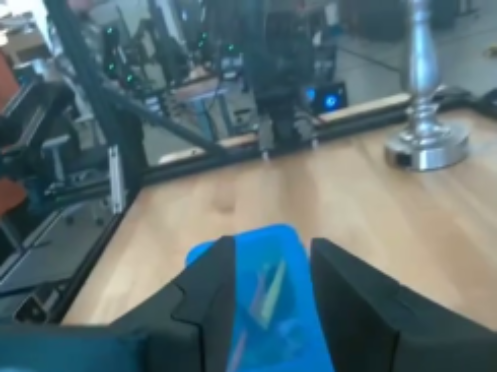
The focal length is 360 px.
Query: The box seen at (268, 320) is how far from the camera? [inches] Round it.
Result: Approximately 14 in.
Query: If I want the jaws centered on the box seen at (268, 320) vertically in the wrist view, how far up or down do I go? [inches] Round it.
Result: I'd say 7 in down.
